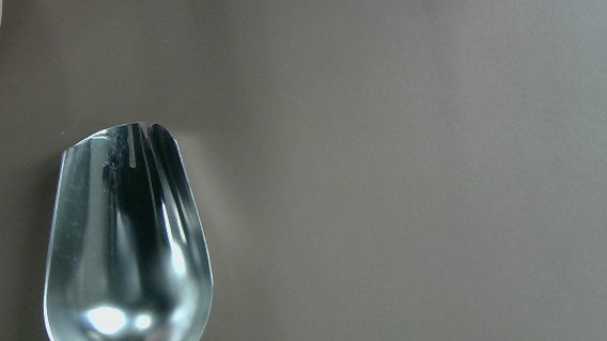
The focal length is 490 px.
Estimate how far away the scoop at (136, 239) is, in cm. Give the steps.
True size: about 8.9 cm
Edges: (50, 239), (204, 239)
Size in the image = 204 - 50 = 154 px
Distance = focal length * true size / size in the image = 490 * 8.9 / 154 = 28.3 cm
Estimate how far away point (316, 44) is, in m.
0.32
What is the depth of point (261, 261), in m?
0.32
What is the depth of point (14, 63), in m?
0.32
